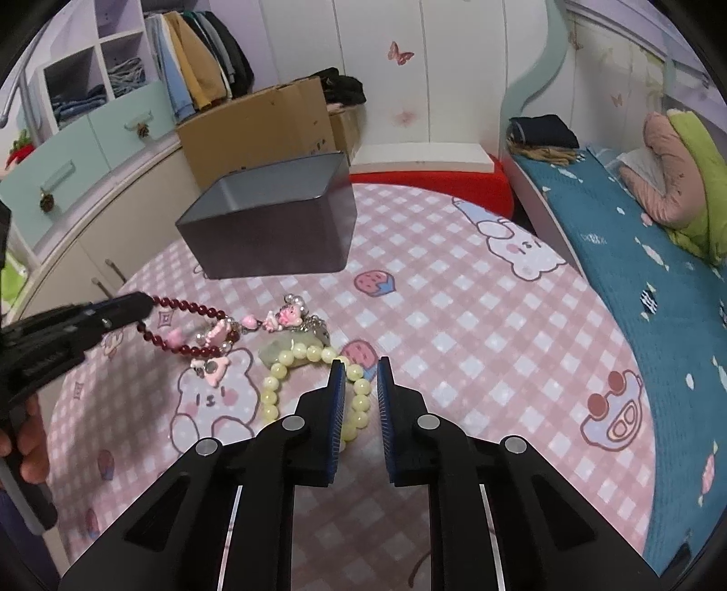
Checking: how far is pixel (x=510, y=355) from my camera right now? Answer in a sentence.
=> It's roughly 153 mm from the lens.
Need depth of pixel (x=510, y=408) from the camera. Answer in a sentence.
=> That's 132 mm.
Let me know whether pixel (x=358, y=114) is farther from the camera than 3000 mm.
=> no
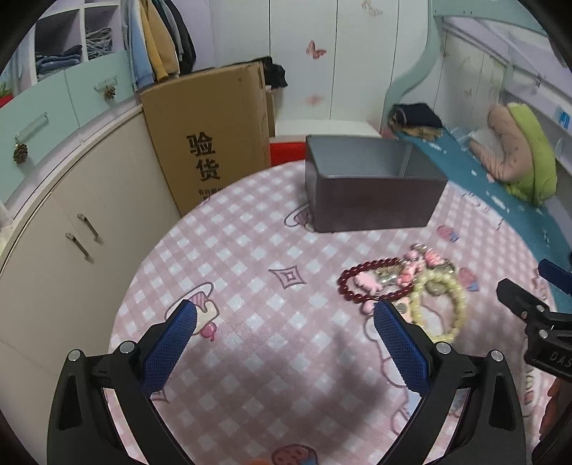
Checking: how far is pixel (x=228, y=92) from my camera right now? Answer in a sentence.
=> It's roughly 594 mm from the lens.
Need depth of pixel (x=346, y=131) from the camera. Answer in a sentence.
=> That's 1195 mm.
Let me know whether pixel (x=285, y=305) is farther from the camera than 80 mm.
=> yes
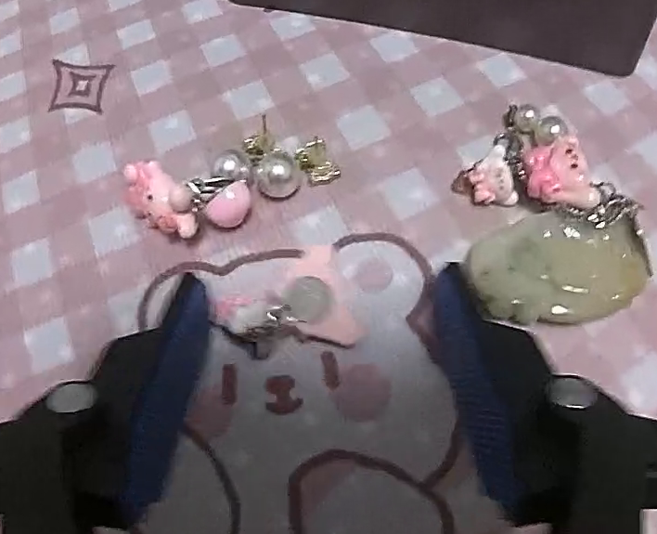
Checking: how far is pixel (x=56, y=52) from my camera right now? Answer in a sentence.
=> It's roughly 173 mm from the lens.
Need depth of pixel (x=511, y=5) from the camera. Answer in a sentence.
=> That's 148 mm.
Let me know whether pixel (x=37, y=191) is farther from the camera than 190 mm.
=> no
